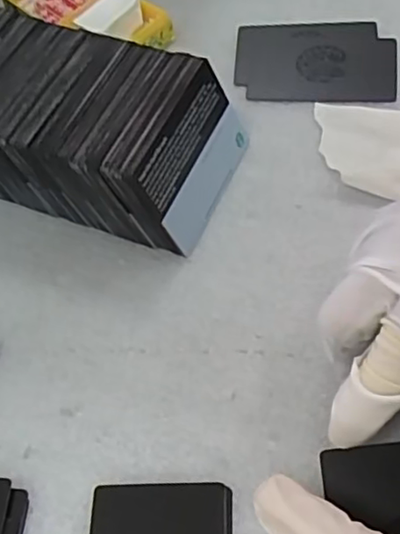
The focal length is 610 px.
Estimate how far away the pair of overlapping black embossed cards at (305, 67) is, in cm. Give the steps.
Endpoints: (234, 62), (396, 62)
Physical size ≈ 9.8 cm
Size in the image = 396 − 234 = 162 px
Distance from the camera = focal length × physical size ÷ size in the image = 610 × 9.8 ÷ 162 = 36.9 cm
